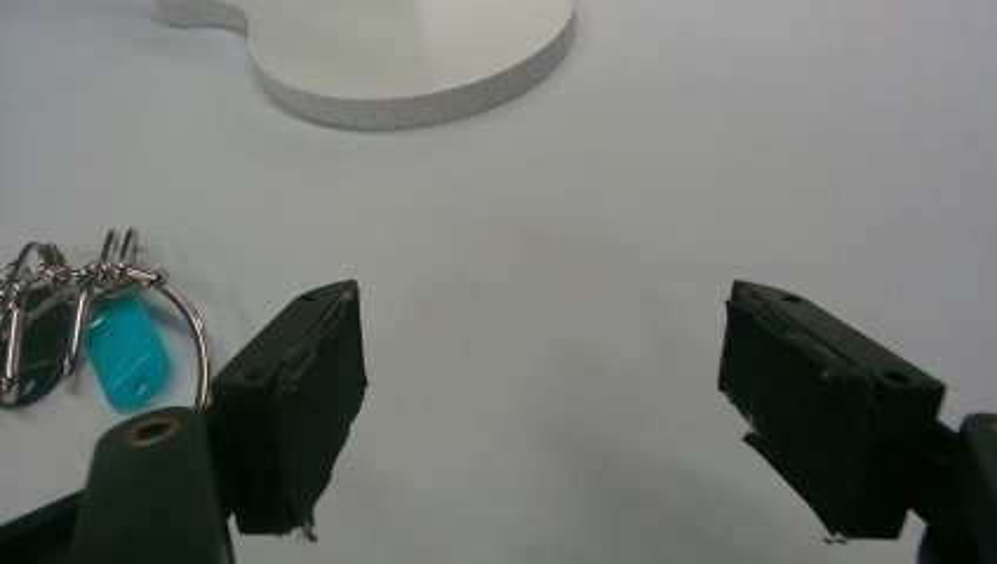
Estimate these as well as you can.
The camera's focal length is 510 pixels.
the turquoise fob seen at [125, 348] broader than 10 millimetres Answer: Yes
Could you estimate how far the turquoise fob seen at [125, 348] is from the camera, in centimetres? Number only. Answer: 15.9
